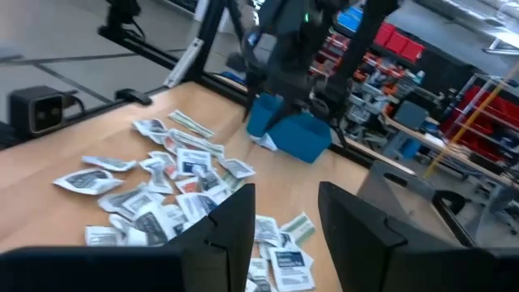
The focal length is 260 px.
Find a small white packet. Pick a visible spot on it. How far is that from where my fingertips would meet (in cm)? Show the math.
Where the fingertips would meet: at (287, 192), depth ≈ 10.9 cm
Small white packet: at (190, 157), depth ≈ 39.4 cm
Forward = object depth - fingertip depth = 39.4 - 10.9 = 28.5 cm
Right of the fingertips ≈ -11.8 cm
Down from the fingertips ≈ -0.4 cm
Total distance = sqrt(forward^2 + right^2 + down^2) = sqrt(28.5^2 + (-11.8)^2 + (-0.4)^2) = 30.8 cm
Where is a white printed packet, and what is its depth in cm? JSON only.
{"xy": [293, 275], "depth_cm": 29.6}
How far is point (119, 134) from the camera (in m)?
0.38
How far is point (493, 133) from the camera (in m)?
3.51
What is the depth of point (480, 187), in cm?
374.1
